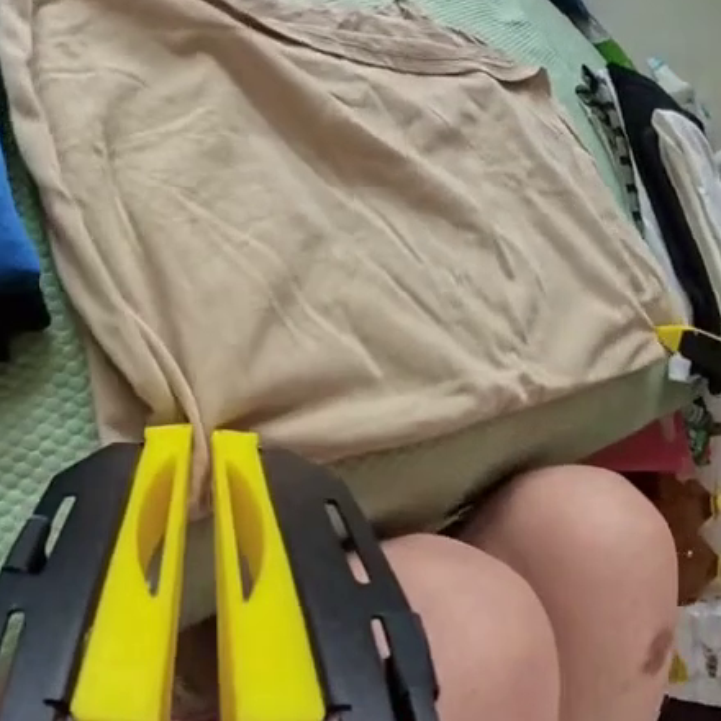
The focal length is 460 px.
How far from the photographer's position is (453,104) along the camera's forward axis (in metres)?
0.394

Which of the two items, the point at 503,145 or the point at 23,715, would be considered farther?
the point at 503,145

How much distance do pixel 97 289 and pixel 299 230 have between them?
0.126m

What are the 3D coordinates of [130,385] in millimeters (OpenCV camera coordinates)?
(-105, 9, 194)

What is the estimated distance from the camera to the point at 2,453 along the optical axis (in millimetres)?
157

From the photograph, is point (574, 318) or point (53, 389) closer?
point (53, 389)

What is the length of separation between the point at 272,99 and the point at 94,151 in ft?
0.442

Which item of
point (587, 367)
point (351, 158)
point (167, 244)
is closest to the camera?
point (167, 244)

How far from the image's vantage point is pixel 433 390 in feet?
0.925

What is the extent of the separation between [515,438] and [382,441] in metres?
0.118

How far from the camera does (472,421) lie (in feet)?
0.950

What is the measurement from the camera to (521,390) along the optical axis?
31.5 cm

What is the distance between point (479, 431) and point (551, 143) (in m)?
0.353

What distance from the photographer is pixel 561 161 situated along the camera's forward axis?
46.4 centimetres

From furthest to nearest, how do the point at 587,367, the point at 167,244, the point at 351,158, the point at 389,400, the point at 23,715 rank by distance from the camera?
the point at 587,367, the point at 351,158, the point at 389,400, the point at 167,244, the point at 23,715

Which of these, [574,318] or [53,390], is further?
[574,318]

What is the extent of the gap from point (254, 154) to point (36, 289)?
166 mm

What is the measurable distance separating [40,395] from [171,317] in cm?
7.5

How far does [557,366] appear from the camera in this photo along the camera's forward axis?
13.85 inches

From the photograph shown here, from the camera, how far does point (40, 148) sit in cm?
18.7

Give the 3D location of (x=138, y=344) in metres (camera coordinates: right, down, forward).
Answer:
(-0.098, -0.010, 0.192)

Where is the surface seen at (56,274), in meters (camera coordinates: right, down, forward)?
(-0.143, -0.049, 0.192)

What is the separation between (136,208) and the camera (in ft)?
0.734
